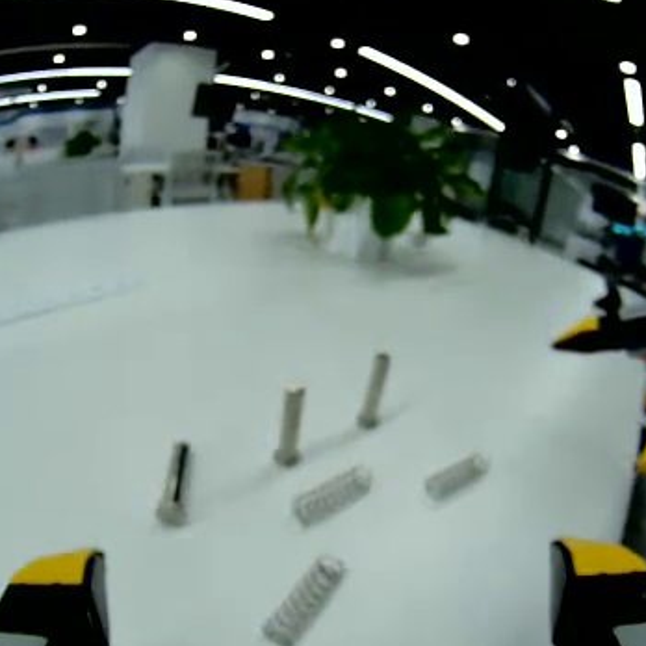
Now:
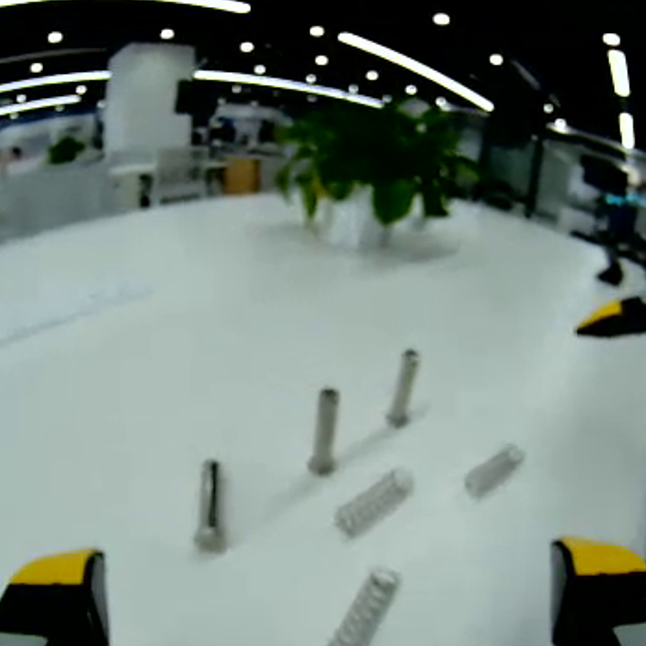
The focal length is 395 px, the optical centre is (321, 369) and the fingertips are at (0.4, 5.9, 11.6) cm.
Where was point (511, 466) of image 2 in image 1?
[475, 474]
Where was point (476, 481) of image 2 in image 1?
[437, 485]
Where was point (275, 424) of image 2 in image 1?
[248, 416]
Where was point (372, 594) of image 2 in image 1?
[317, 581]
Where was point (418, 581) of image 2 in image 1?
[366, 573]
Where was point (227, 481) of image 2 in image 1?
[195, 463]
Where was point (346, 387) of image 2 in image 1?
[321, 387]
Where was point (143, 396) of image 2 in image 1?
[129, 381]
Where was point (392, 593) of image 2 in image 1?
[337, 581]
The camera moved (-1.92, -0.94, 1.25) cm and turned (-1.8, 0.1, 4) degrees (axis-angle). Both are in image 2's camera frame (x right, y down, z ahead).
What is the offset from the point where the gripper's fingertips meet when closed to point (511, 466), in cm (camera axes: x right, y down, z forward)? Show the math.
Same point in image 1: (475, 474)
Lens distortion: too large to triangulate
Depth: about 24.7 cm
Right of the camera: about 13.2 cm
Down from the camera: about 6.8 cm
From the fingertips = (right, down, depth) - fingertips = (13.2, 6.8, 24.7) - (0.4, 5.9, 11.6) = (12.8, 0.9, 13.1) cm
Would closing now pinch that exact spot? no
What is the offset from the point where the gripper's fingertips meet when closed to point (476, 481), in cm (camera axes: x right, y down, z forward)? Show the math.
Same point in image 1: (437, 485)
Lens distortion: too large to triangulate
Depth: about 23.0 cm
Right of the camera: about 9.8 cm
Down from the camera: about 7.2 cm
From the fingertips = (right, down, depth) - fingertips = (9.8, 7.2, 23.0) - (0.4, 5.9, 11.6) = (9.4, 1.3, 11.4) cm
Would closing now pinch that exact spot? no
